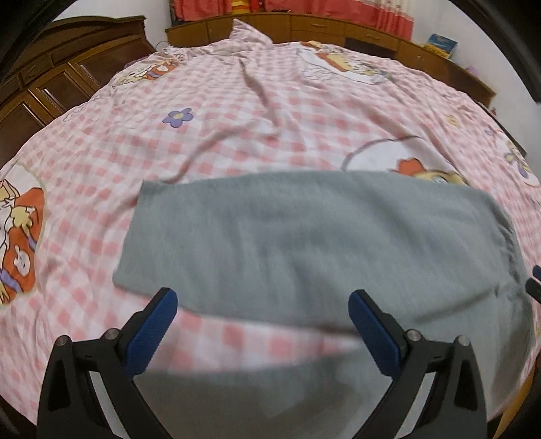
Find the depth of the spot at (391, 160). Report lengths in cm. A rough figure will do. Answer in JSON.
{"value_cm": 26}
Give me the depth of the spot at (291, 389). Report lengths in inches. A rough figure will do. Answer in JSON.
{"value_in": 5}
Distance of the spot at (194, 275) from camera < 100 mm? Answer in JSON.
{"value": false}
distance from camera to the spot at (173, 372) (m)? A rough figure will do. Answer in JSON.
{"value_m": 0.13}
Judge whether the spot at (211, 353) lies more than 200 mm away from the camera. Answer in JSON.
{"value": false}
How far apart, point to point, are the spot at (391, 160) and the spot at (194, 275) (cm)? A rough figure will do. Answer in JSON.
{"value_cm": 31}
